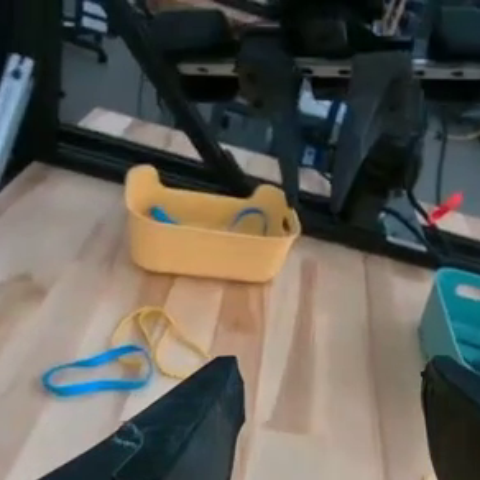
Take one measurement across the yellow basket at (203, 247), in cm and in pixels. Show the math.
Actual size ≈ 14.2 cm
Edges: (130, 215), (293, 241)
Apparent size = sqrt((293 - 130)^2 + (241 - 215)^2) = 165 px
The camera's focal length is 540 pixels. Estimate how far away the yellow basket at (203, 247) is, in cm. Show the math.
Depth = focal length * actual size / apparent size = 540 * 14.2 / 165 = 46.5 cm
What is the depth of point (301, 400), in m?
0.408
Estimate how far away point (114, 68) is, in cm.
323.2
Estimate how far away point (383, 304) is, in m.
0.542
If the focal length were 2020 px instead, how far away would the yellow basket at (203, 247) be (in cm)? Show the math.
Depth = focal length * actual size / apparent size = 2020 * 14.2 / 165 = 173.8 cm
